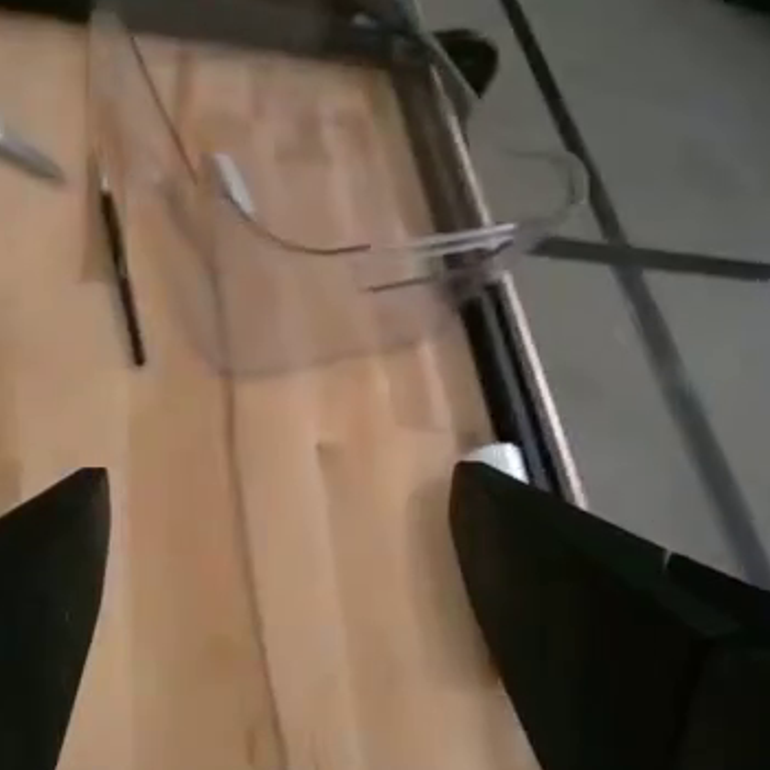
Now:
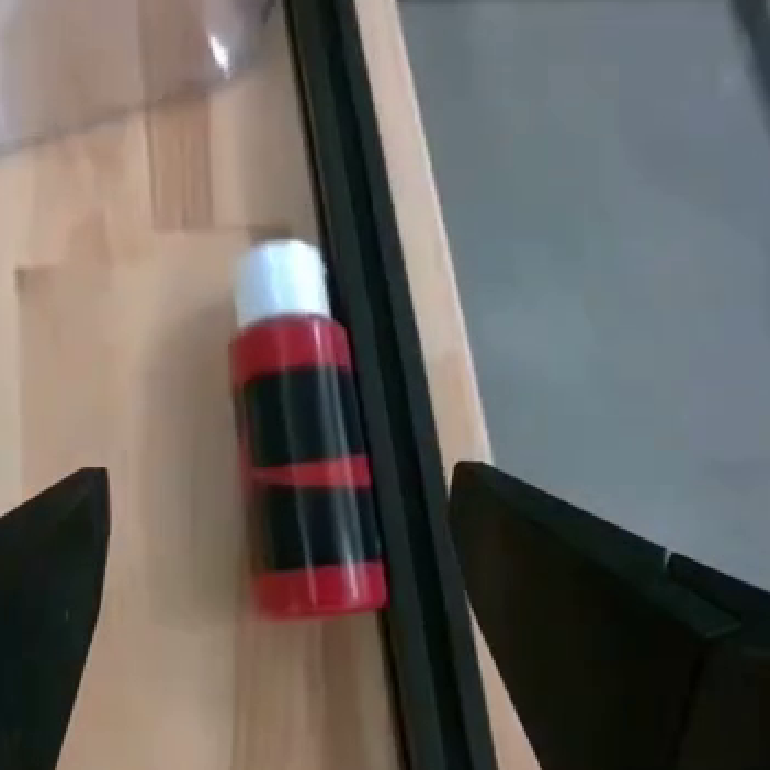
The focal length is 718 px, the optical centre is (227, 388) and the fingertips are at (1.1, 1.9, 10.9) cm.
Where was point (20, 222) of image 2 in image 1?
[314, 413]
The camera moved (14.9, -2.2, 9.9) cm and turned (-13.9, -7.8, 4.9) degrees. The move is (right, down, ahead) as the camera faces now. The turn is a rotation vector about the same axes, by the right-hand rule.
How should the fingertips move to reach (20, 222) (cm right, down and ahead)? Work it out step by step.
In image 1: (314, 413)
Lens distortion: small
Without the rotation = (314, 413) rotated by (13.9, 7.8, -4.9) degrees = (413, 222)
Shift in x = 413 - 20 = 393 px
Pixels from centre = 413 - 227 = 186 px
Depth = (focal length * move right - pixels from centre * move ahead) / shift = (718 * 14.9 - 186 * 9.9) / 393 = (10698.2 - 1841.4) / 393 = 8856.8 / 393 = 22.5 cm
Right of the camera = (x - centre x) * depth / focal length = (20 - 227) * 22.5 / 718 = -6.5 cm
Down from the camera = (y - centre y) * depth / focal length = (222 - 388) * 22.5 / 718 = -5.2 cm
Offset = (right, down, depth) - fingertips = (-6.5, -5.2, 22.5) - (1.1, 1.9, 10.9) = (-7.6, -7.1, 11.6) cm
Would closing now pinch that exact spot? no
